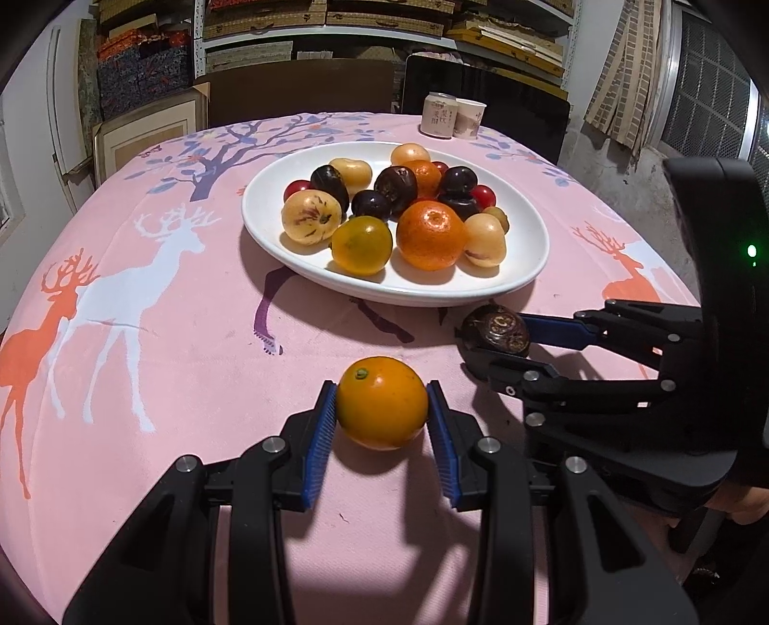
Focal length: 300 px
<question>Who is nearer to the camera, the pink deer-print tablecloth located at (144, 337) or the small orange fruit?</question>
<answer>The small orange fruit</answer>
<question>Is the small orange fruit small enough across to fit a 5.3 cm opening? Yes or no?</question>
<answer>Yes</answer>
